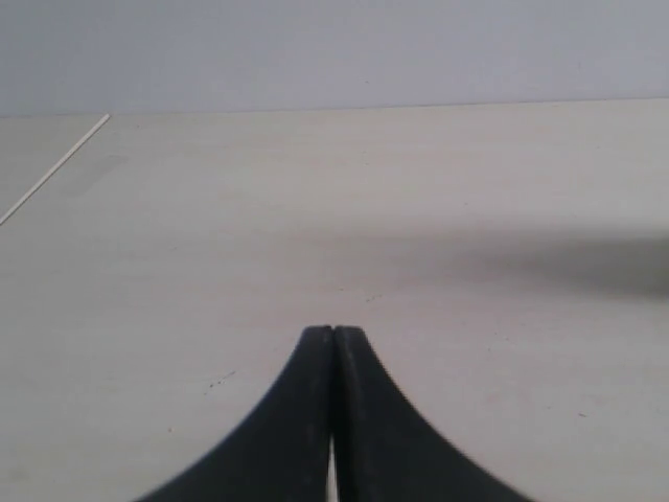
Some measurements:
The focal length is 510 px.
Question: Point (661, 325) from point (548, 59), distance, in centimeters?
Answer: Roughly 37.8 centimeters.

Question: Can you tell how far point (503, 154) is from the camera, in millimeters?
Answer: Roughly 541 millimeters.

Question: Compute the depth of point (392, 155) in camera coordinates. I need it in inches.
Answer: Roughly 21.8 inches.

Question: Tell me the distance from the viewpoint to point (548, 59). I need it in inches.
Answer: Roughly 24.0 inches.

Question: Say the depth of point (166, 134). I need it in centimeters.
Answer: Roughly 63.2 centimeters.

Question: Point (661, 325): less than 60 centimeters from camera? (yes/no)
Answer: Yes.

